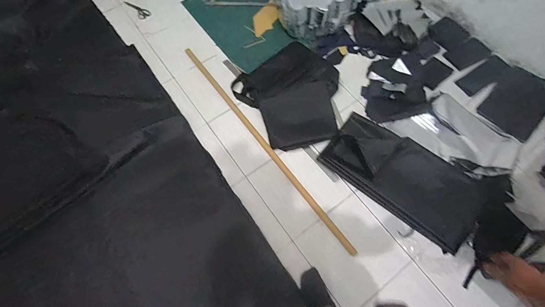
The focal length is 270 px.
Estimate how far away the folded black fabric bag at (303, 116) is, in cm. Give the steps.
Endpoints: (265, 127), (332, 106)
Actual span ≈ 40.3 cm
Apparent span = √((332 − 265)² + (127 − 106)²) = 70 px
Depth = focal length × actual span ÷ apparent span = 270 × 40.3 ÷ 70 = 155.4 cm
